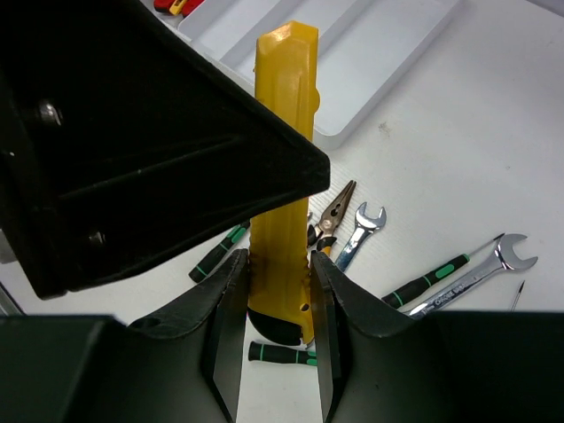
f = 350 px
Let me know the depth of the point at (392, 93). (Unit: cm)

42.3 centimetres from the camera.

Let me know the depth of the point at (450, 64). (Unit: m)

0.425 metres from the camera.

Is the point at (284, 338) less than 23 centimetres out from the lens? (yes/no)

Yes.

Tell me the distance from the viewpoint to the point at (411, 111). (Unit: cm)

The point at (411, 111) sits about 41.3 centimetres away.

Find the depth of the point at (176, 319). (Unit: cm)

Approximately 7.5 centimetres.

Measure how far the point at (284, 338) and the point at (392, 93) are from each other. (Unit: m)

~0.367 metres

